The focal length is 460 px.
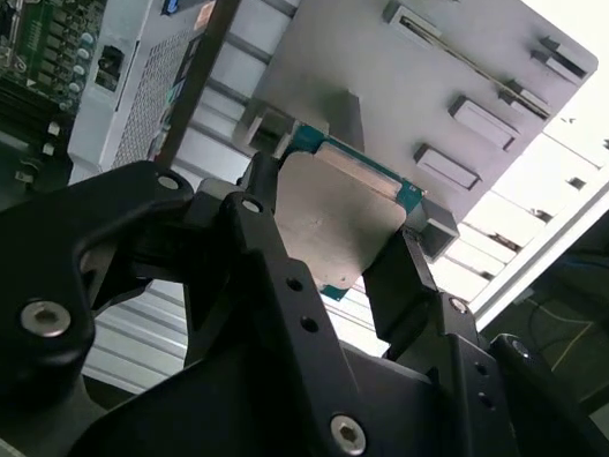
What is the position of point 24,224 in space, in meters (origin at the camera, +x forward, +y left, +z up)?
(0.073, 0.045, 0.001)

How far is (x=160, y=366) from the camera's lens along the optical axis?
55.5cm

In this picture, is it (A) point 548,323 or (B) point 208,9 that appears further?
(A) point 548,323

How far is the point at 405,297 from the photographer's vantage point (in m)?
0.130

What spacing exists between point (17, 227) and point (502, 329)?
1.686 meters

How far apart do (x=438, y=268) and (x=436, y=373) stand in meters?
0.380

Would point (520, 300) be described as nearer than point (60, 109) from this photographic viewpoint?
No

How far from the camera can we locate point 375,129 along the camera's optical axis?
381 millimetres

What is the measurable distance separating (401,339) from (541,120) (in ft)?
0.963

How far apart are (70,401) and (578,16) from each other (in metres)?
0.402

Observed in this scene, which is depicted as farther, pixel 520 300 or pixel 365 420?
pixel 520 300

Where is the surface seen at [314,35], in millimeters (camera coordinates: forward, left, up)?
(347, -7, 146)

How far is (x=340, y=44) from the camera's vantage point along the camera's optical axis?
0.349m

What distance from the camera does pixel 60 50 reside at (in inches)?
13.58

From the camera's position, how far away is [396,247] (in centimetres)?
14.5

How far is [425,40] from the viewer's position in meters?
0.334

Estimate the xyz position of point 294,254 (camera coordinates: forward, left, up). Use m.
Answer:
(0.150, 0.003, -0.009)

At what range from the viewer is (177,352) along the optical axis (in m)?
0.541

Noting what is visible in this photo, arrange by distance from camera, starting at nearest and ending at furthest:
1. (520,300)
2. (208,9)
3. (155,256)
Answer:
(155,256)
(208,9)
(520,300)

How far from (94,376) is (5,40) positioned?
15.75 inches

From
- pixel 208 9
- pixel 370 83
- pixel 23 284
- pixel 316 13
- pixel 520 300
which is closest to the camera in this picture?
pixel 23 284

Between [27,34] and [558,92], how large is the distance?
411 millimetres

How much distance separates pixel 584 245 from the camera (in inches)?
52.20
